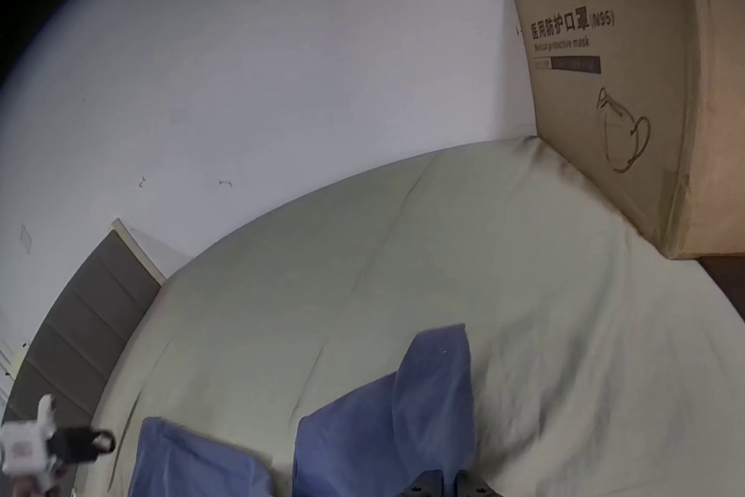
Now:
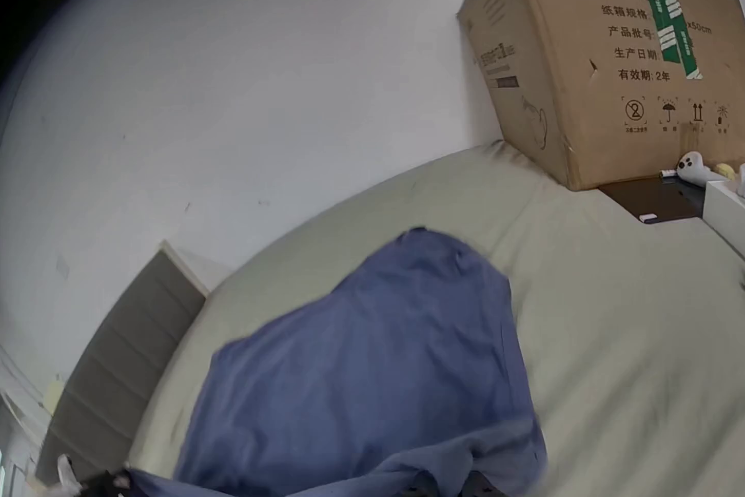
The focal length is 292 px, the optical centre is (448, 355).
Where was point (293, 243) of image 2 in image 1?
[250, 243]
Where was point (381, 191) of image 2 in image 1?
[370, 183]
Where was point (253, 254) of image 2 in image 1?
[212, 243]
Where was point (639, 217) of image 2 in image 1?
out of view
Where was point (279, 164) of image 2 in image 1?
[247, 134]
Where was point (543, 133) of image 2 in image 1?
[632, 151]
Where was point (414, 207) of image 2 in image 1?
[412, 226]
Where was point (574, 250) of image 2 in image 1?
[694, 417]
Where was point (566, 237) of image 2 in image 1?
[681, 381]
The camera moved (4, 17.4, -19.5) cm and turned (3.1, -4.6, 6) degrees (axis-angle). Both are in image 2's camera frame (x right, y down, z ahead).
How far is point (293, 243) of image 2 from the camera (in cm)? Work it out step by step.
In image 1: (250, 243)
Lens distortion: too large to triangulate
Estimated depth ~ 84.0 cm
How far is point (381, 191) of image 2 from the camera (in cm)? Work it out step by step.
In image 1: (370, 183)
Lens distortion: too large to triangulate
Estimated depth ~ 82.2 cm
